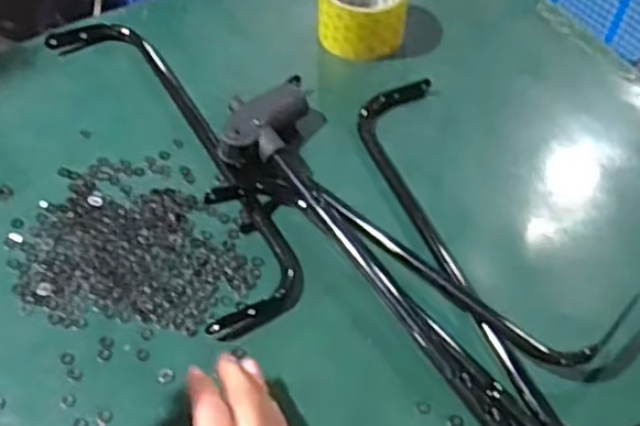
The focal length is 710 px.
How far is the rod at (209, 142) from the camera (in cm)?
61.0
